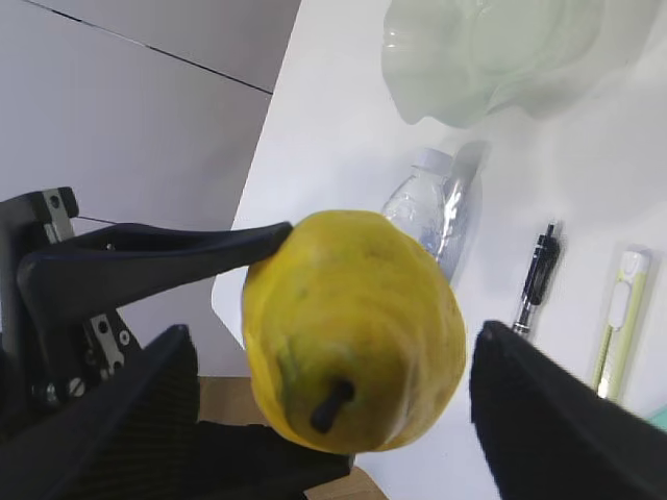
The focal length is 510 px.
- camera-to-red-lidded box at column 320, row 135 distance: not in view
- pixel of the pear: column 354, row 324
